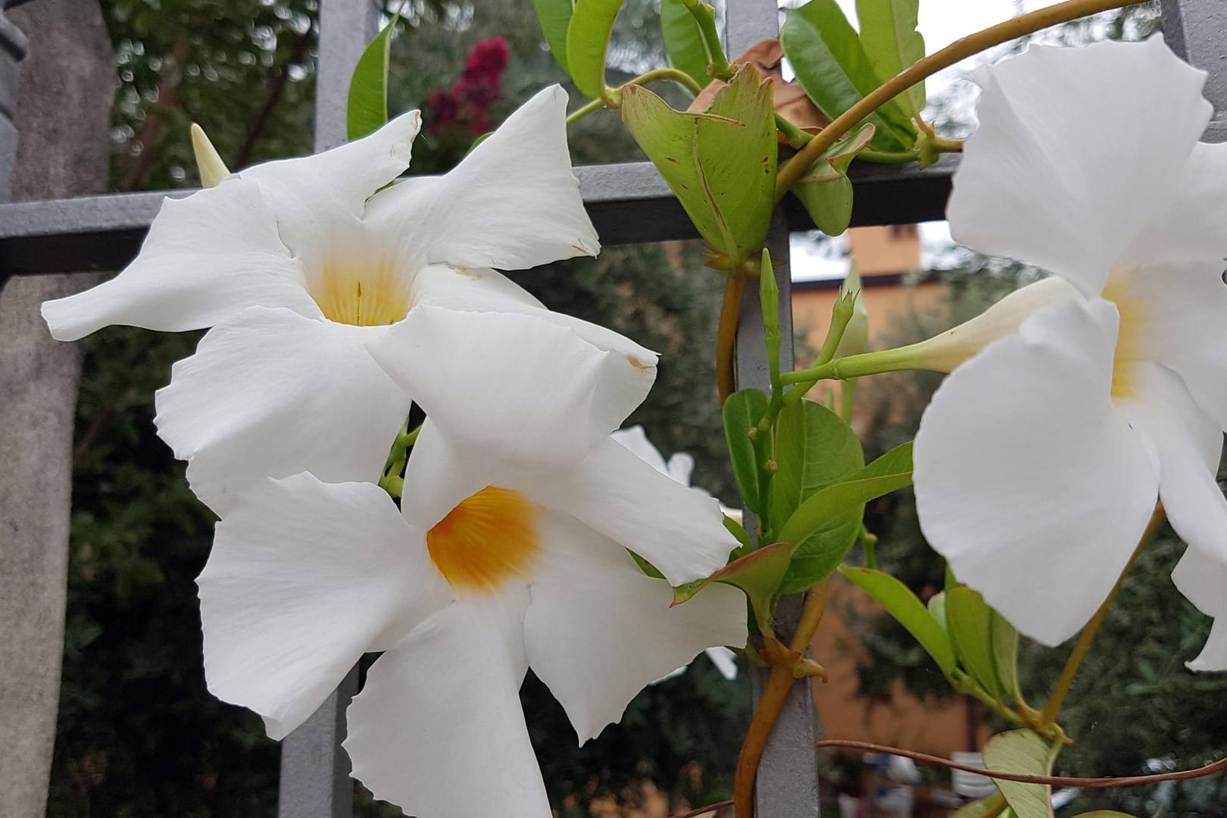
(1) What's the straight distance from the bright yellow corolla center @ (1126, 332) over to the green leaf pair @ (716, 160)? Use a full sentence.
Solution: The estimated distance from the green leaf pair @ (716, 160) to the bright yellow corolla center @ (1126, 332) is 7 centimetres.
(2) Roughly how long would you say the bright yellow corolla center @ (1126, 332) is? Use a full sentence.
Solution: The real-world length of the bright yellow corolla center @ (1126, 332) comes to approximately 2 centimetres.
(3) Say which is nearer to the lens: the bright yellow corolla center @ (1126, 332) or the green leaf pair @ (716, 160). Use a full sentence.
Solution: Of the two, the bright yellow corolla center @ (1126, 332) and the green leaf pair @ (716, 160), the one nearest the camera is the bright yellow corolla center.
